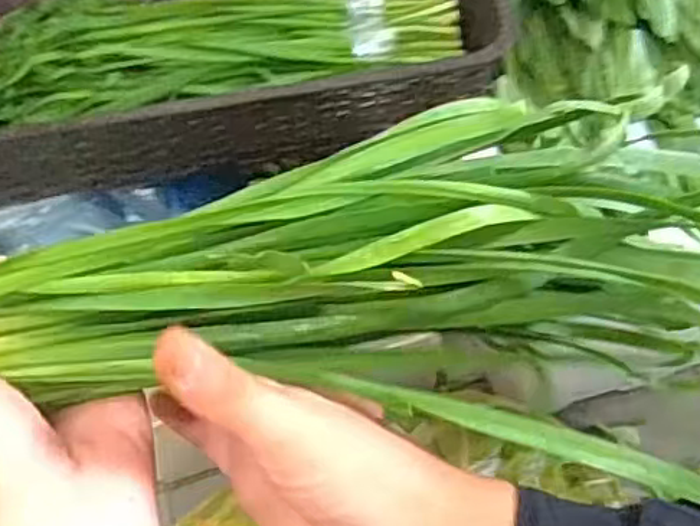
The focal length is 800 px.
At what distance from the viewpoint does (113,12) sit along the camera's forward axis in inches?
29.50

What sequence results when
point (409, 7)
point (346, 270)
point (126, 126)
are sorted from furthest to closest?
point (409, 7) → point (126, 126) → point (346, 270)

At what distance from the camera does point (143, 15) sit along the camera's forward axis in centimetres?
73.3

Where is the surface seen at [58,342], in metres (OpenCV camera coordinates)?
(-0.109, 0.029, 0.301)

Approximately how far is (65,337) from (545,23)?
59.8cm

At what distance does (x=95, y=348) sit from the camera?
30.4cm

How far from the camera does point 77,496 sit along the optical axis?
0.872 ft

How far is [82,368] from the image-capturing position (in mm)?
306

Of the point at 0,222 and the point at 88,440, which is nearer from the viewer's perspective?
the point at 88,440

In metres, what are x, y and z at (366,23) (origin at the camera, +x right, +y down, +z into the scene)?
(0.015, -0.216, 0.718)

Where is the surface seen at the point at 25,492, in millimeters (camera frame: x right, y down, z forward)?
(-104, 73, 260)

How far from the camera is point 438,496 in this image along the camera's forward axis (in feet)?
0.947

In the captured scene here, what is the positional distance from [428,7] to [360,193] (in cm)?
45.1

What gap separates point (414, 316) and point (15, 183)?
0.485 meters

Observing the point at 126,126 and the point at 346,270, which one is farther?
the point at 126,126

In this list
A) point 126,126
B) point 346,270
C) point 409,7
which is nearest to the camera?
point 346,270

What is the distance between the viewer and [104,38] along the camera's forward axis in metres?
0.717

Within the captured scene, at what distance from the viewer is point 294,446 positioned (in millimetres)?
276

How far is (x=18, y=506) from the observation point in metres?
0.259

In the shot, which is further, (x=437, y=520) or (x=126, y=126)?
(x=126, y=126)

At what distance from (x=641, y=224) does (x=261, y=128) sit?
0.403 metres

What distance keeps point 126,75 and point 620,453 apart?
1.724ft

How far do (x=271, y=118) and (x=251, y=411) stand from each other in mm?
419
